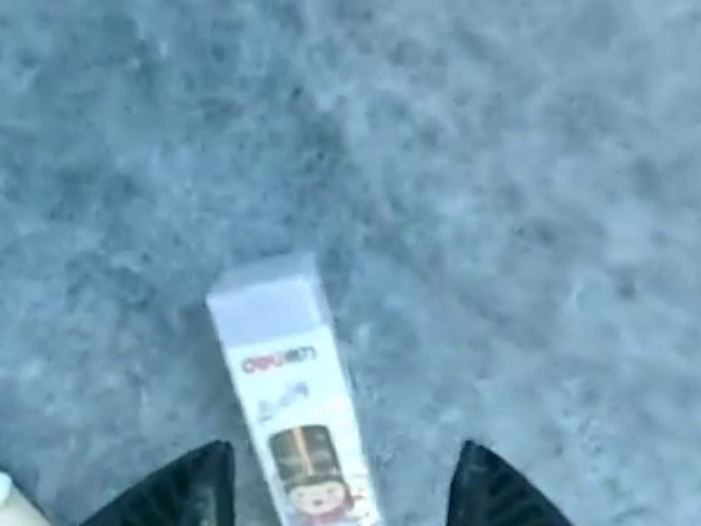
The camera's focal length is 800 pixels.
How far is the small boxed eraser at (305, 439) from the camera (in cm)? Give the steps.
Physical size ~ 1.6 cm
Endpoints: (257, 454), (358, 423)
Size in pixels = sqrt((358 - 257)**2 + (454 - 423)**2) = 106 px
Depth = focal length * physical size / size in pixels = 800 * 1.6 / 106 = 12.1 cm
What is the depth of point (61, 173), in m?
0.12
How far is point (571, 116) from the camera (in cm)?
12.0
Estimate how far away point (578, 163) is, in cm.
12.2
